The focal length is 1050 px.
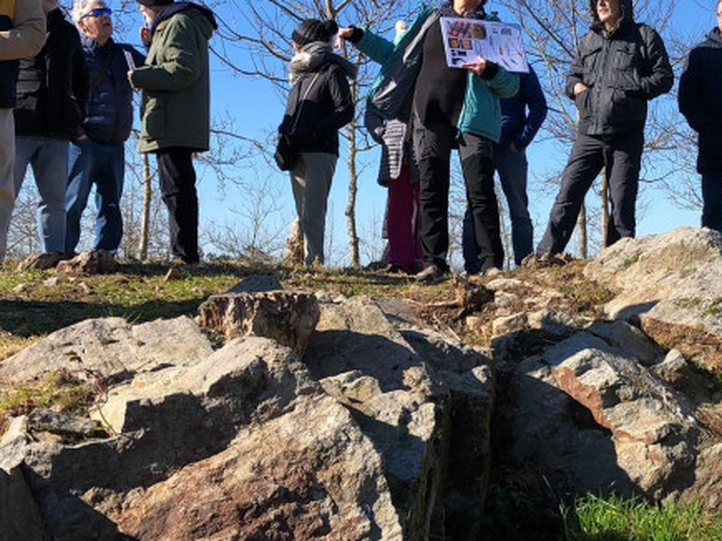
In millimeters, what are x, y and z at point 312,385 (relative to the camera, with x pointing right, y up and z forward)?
(-159, -400, 3709)

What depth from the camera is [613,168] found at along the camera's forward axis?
7.35m

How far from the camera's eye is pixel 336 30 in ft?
25.2

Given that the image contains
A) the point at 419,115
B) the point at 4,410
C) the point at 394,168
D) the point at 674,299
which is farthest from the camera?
the point at 394,168

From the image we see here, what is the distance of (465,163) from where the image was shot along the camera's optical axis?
703cm

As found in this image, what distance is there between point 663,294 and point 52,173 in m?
4.36

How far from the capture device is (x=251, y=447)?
11.5 ft

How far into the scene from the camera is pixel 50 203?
787cm

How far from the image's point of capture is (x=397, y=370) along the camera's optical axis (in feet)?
14.2

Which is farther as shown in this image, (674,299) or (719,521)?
(674,299)

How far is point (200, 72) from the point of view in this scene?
7.78 metres

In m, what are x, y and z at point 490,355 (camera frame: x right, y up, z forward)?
(0.61, -0.40, 4.93)

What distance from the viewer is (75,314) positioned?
5948mm

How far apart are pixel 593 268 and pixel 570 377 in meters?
2.00

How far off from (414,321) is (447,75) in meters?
2.27

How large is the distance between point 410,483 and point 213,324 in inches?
53.2

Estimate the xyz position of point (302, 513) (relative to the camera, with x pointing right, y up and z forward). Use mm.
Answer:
(-175, -761, 3347)

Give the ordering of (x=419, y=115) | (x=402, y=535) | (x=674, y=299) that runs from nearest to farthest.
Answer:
(x=402, y=535), (x=674, y=299), (x=419, y=115)

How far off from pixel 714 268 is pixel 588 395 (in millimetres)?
1620

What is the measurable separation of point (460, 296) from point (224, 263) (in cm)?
286

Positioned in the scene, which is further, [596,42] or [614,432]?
[596,42]

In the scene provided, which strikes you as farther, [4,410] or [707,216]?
[707,216]

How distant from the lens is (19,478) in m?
3.33
